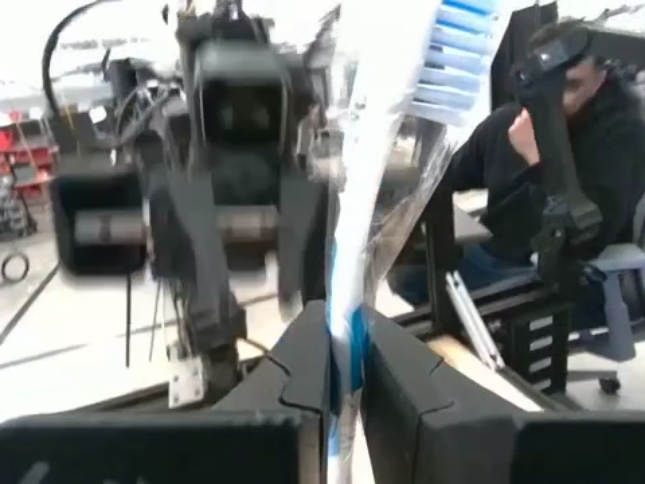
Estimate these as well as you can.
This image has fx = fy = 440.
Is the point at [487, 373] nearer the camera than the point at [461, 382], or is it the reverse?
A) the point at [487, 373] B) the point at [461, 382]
B) the point at [461, 382]
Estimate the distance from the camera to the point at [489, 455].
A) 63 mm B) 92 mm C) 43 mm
C) 43 mm
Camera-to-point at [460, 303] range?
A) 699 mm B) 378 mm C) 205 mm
A) 699 mm
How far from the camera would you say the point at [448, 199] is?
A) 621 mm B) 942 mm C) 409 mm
A) 621 mm
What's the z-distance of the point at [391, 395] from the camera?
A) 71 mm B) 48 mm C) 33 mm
A) 71 mm
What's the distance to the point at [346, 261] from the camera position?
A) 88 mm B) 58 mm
A) 88 mm
